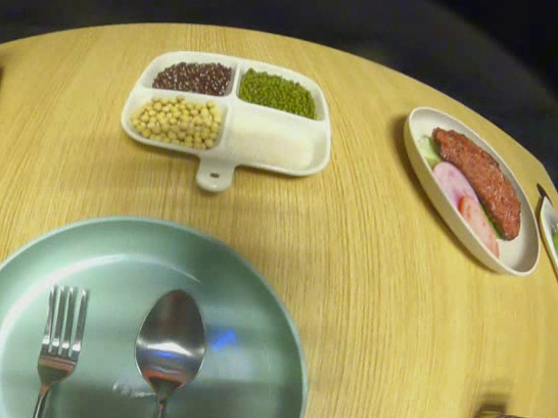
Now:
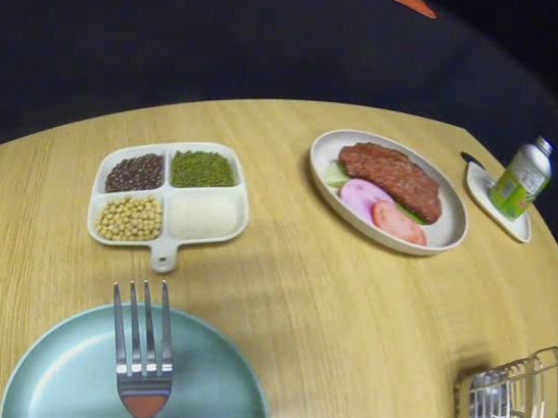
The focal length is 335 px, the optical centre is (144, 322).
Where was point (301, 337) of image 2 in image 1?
[354, 317]
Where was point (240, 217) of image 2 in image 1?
[318, 154]
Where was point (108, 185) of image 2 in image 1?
[158, 82]
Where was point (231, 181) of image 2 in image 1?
[312, 114]
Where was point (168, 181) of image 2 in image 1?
[235, 93]
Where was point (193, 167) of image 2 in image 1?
[269, 87]
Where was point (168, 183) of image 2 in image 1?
[235, 95]
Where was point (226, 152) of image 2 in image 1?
[309, 85]
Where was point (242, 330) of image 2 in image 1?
[290, 289]
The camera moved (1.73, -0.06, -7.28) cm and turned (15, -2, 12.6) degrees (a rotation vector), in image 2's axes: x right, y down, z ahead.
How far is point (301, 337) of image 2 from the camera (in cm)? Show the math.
Match in image 1: (354, 317)
Lens distortion: too large to triangulate
Depth by eye ≈ 26.3 cm
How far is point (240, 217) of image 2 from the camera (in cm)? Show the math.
Match in image 1: (318, 154)
Lens distortion: too large to triangulate
Depth by eye ≈ 30.1 cm
